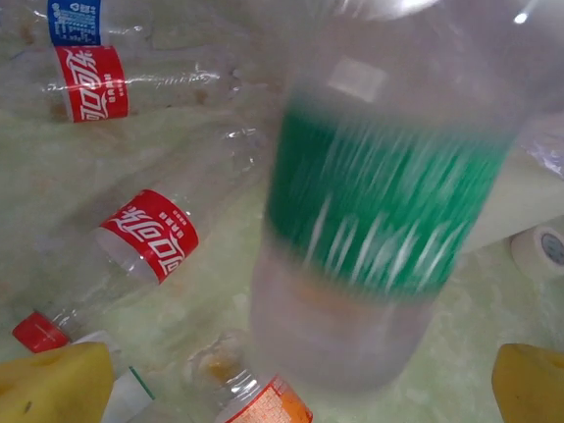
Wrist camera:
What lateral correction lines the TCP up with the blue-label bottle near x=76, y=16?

Left 20.5cm.

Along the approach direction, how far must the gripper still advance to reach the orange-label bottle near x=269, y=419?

8.7cm.

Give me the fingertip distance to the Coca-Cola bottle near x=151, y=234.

20.8cm.

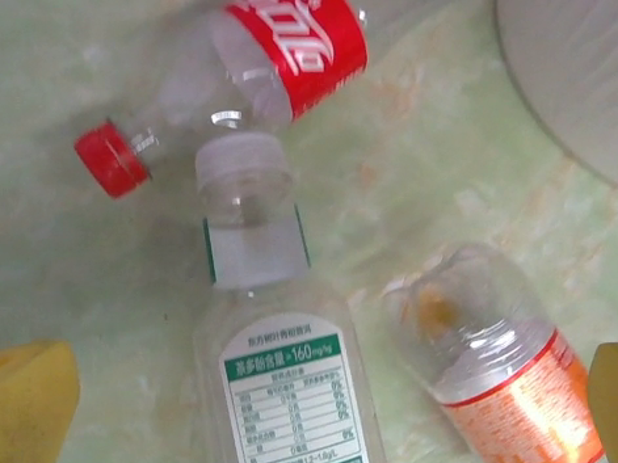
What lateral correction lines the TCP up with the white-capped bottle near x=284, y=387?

Left 1.6cm.

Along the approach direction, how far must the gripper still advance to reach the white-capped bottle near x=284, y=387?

4.6cm.

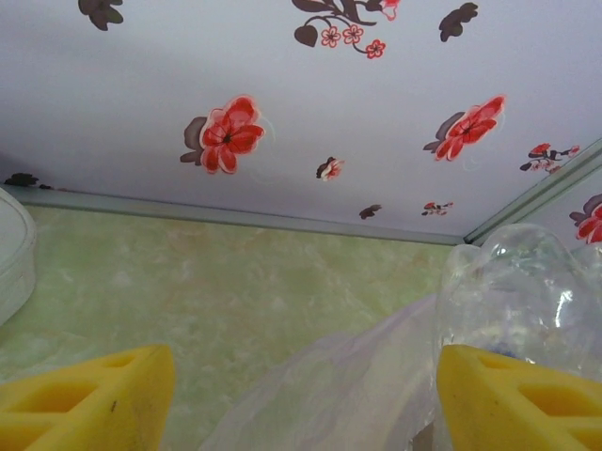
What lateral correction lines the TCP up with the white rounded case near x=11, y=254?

Left 22.1cm.

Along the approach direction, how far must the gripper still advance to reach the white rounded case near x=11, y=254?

15.6cm.

